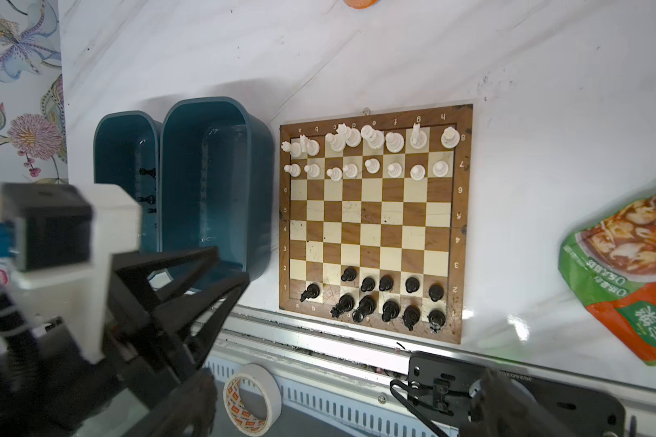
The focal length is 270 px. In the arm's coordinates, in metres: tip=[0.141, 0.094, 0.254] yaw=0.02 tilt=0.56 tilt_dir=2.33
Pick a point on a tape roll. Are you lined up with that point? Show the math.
Tape roll: at (253, 397)
Where the gripper would land: (422, 264)
Gap right in the image ≈ -0.261 m
Gap up in the image ≈ -0.221 m
Image right, in the arm's axes = (cos(yaw), sin(yaw)) = (cos(0.02), sin(0.02)) = (1.000, 0.020)
Image up, in the arm's axes = (-sin(yaw), cos(yaw)) = (-0.020, 1.000)
Move = gap right * image right + gap up * image up = -0.261 * (1.000, 0.020) + (-0.221) * (-0.020, 1.000) = (-0.257, -0.226) m
Goal = tip + move = (0.141, 0.094) + (-0.257, -0.226) = (-0.116, -0.132) m
Distance to move = sqrt((-0.257)^2 + (-0.226)^2) = 0.342 m
Lined up (within 0.02 m)? 0.342 >= 0.02, so no
